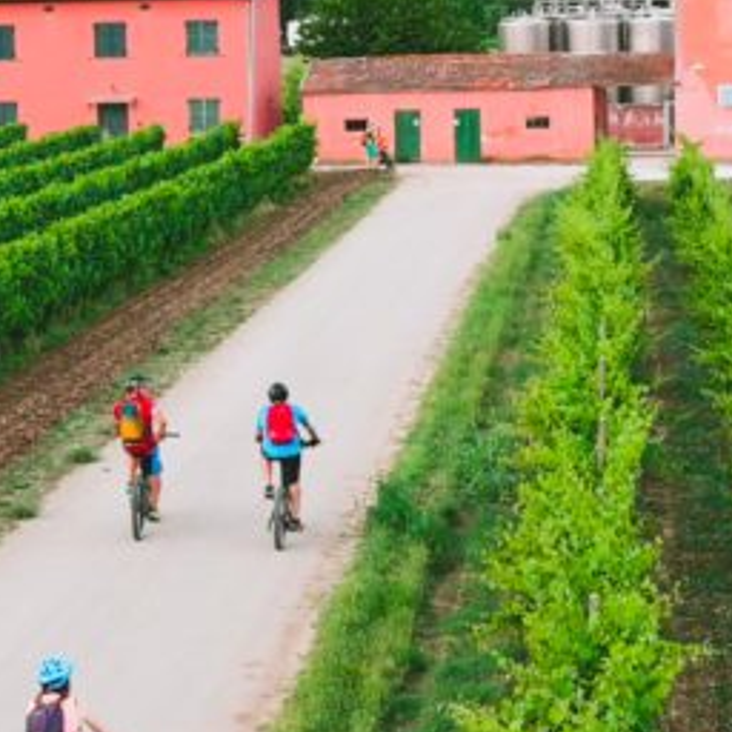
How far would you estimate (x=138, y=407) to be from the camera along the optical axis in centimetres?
2096

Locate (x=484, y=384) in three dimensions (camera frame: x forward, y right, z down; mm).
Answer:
(28439, 1486, 231)

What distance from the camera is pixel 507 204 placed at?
5177 centimetres

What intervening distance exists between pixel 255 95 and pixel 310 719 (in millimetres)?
47040

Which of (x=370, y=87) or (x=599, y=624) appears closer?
(x=599, y=624)

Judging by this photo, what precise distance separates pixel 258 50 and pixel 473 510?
41226 mm

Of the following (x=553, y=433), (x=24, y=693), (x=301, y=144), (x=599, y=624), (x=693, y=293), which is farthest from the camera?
(x=301, y=144)

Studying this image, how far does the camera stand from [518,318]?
3399cm

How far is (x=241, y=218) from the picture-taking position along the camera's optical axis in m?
49.0

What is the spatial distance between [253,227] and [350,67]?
54.0ft

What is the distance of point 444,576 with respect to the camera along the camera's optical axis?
1965 centimetres

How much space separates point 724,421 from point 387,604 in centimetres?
822

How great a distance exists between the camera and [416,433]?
84.4 ft

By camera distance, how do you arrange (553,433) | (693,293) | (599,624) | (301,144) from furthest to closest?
(301,144) > (693,293) > (553,433) > (599,624)

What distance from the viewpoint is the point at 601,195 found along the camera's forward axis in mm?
39055

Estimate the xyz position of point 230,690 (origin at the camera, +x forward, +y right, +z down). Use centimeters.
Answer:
(1661, -100, 238)

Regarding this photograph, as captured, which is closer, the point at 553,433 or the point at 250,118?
the point at 553,433

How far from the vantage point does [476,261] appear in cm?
4139

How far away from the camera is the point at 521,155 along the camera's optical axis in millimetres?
62662

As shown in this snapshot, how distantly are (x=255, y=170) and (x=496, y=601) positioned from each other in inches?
1288

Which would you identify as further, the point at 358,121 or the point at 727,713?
the point at 358,121

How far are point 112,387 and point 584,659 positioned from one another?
1642 cm

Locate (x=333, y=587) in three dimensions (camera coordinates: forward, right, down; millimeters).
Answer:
(19403, -283, 1894)
